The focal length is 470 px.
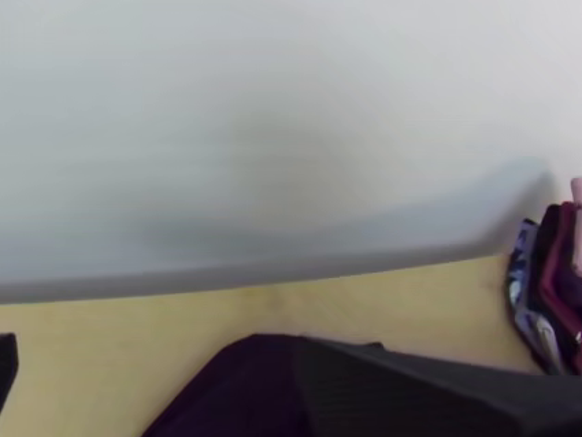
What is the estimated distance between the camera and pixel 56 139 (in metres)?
0.27

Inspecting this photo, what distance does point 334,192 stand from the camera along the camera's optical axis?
0.44 m

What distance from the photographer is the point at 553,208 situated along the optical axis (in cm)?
53.8

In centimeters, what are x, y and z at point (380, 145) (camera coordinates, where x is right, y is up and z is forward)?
(8.1, 6.3, 41.1)

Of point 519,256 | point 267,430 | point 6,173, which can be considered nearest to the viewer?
point 6,173

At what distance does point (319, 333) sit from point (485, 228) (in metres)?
0.40

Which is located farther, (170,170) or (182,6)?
(170,170)

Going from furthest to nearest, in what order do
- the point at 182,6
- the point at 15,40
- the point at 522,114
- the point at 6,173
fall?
the point at 522,114 > the point at 6,173 > the point at 182,6 > the point at 15,40

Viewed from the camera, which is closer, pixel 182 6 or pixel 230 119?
pixel 182 6

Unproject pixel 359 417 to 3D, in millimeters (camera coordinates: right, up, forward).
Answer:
(15, -37, 84)

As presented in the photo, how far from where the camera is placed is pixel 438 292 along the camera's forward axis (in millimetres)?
489

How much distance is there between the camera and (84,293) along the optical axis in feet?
1.33

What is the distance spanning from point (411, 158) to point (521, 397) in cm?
40.5

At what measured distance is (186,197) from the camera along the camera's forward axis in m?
0.36

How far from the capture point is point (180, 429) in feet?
0.95

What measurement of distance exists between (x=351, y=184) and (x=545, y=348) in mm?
294

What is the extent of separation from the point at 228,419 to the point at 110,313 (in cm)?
11.8

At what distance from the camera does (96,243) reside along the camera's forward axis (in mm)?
361

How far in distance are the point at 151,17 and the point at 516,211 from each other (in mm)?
634

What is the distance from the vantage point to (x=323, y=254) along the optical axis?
523 mm

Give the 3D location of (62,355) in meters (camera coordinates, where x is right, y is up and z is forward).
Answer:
(-0.155, -0.097, 0.290)

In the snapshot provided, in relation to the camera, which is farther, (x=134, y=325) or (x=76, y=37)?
(x=134, y=325)

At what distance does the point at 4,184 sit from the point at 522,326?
52.9 cm
